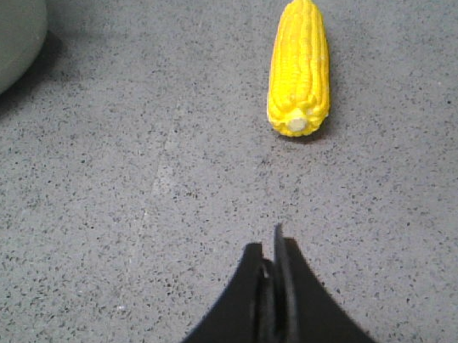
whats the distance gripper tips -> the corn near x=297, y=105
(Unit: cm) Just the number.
20.9
